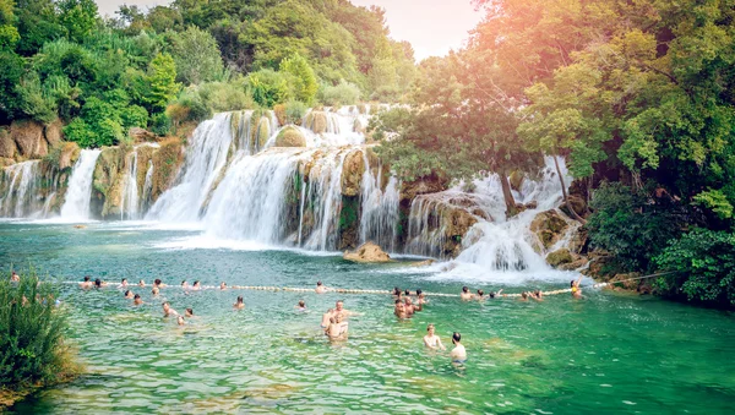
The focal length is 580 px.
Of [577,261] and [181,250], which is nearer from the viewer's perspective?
[577,261]

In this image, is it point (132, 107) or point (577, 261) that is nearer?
point (577, 261)

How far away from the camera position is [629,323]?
16.8 metres

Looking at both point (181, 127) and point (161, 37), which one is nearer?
point (181, 127)

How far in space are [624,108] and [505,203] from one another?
8740mm

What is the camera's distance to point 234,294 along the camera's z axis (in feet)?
69.6

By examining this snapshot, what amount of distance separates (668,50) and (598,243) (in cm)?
725

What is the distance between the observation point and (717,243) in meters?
17.8

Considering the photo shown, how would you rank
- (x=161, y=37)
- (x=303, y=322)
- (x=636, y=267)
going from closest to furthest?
1. (x=303, y=322)
2. (x=636, y=267)
3. (x=161, y=37)

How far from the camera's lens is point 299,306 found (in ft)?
62.0

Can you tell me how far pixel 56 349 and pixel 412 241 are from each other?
2020 centimetres

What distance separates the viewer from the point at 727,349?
1434cm

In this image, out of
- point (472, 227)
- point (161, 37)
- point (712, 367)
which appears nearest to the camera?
point (712, 367)

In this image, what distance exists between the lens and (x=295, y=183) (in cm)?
3397

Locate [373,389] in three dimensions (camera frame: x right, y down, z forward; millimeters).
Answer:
(109, 3617, 11547)

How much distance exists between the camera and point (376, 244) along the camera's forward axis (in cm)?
3117

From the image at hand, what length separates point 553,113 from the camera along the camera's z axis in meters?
21.2

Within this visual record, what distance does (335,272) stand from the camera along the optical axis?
2530cm

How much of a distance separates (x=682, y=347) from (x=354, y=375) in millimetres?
8467

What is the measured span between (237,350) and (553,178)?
20906 millimetres

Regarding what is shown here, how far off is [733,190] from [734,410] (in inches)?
382

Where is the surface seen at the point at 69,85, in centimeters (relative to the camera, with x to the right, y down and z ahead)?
(-2966, -1218, 5794)

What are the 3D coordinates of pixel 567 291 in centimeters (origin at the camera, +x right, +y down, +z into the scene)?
(715, 302, 2080)
